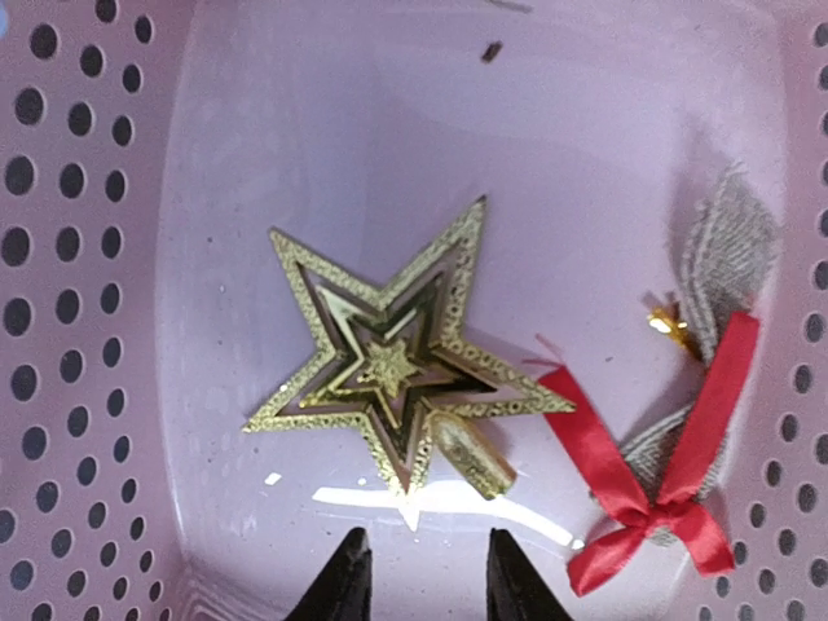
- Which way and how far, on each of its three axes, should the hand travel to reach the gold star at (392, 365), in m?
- Left: 0.010 metres, up: 0.029 metres, forward: 0.037 metres
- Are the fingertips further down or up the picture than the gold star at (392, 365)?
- Down
